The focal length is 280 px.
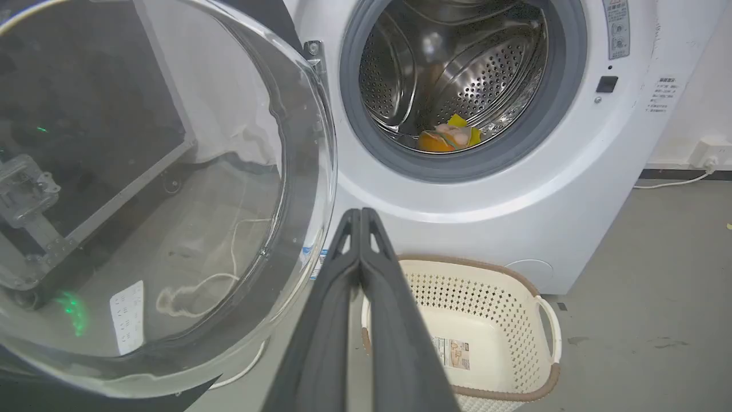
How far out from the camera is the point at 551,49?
14.76 inches

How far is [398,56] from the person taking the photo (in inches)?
28.66

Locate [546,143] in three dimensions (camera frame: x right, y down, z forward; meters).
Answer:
(0.290, -0.089, 0.437)

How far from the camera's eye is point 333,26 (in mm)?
380

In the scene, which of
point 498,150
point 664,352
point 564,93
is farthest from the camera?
point 664,352

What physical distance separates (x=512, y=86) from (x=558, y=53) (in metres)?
0.299

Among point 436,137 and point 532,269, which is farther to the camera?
point 436,137

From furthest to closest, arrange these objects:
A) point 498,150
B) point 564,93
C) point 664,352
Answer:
point 664,352, point 498,150, point 564,93

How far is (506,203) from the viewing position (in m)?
0.504

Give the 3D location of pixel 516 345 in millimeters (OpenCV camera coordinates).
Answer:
(291, 280, 526)

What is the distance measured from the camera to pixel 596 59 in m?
0.358

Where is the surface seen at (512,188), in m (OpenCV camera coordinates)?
(0.260, -0.019, 0.488)

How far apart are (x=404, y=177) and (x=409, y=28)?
430 millimetres

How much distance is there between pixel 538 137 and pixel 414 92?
16.81 inches

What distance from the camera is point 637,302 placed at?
2.021 feet

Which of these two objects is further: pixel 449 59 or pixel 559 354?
pixel 449 59

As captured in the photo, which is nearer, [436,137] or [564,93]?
[564,93]

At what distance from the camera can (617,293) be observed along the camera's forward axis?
640mm

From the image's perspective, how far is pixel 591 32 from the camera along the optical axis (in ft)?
1.125

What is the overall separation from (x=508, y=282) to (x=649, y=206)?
742 millimetres

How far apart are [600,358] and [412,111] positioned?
2.366 ft

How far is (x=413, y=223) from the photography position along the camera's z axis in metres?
0.544

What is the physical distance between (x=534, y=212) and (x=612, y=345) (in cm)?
35.4
